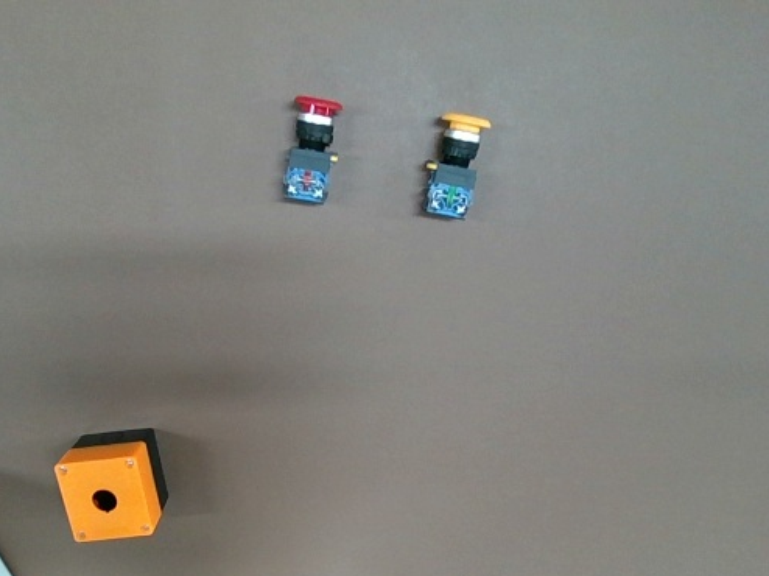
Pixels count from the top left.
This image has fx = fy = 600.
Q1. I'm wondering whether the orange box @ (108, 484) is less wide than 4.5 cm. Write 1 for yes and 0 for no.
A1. 0

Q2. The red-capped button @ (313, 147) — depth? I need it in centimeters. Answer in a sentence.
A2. The camera sees the red-capped button @ (313, 147) at a depth of 47.1 cm.

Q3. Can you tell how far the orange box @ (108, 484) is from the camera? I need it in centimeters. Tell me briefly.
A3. The orange box @ (108, 484) is at a depth of 51.6 cm.

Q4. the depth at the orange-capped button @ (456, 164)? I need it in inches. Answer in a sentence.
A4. Along the camera's viewing axis, the orange-capped button @ (456, 164) is 18.8 in out.

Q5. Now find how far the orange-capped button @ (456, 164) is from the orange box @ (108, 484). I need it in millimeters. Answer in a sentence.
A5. The orange box @ (108, 484) and the orange-capped button @ (456, 164) are 394 mm apart.

